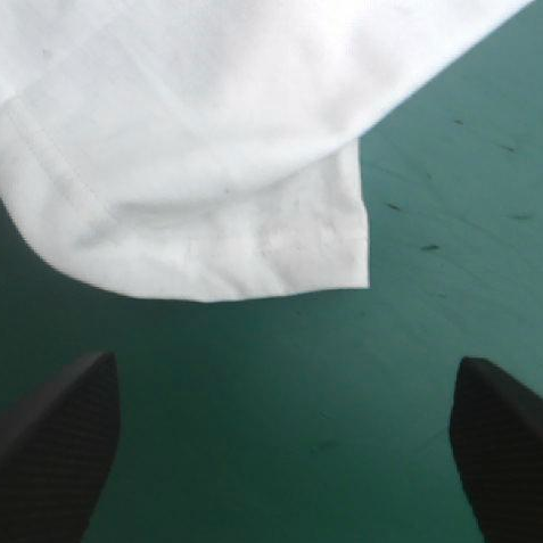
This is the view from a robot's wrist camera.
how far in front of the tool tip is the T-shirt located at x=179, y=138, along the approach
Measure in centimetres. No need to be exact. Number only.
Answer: 7
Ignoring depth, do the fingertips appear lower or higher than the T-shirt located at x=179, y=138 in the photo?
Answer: lower
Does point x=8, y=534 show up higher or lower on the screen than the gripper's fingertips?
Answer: lower
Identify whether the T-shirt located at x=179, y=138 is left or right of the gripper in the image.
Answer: left
